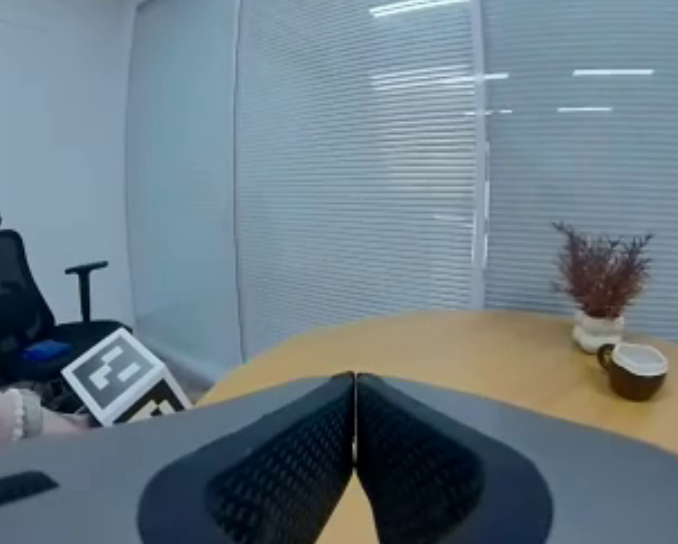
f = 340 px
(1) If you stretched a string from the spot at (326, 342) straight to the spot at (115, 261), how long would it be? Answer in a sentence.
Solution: That's roughly 1.98 m.
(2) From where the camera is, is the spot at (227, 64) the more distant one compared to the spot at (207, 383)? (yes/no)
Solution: No.
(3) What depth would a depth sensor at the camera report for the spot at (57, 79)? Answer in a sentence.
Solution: Its depth is about 1.55 m.
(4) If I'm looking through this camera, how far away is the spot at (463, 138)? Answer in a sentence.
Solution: The depth is 0.93 m.
